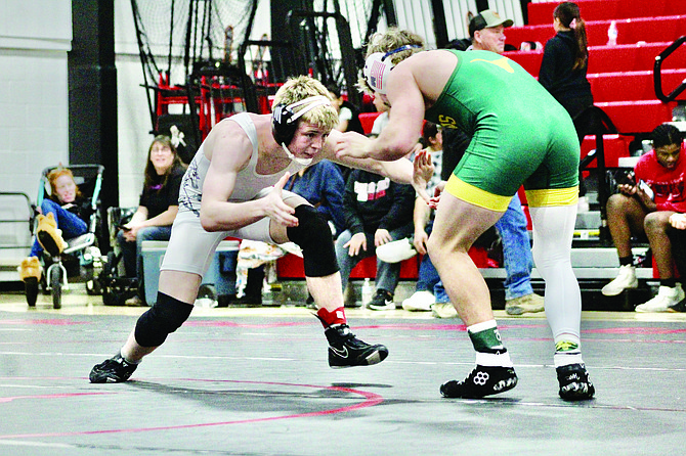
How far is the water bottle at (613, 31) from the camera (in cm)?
1972.3
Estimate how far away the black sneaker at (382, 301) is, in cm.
1443.0
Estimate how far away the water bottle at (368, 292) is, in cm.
1514.7
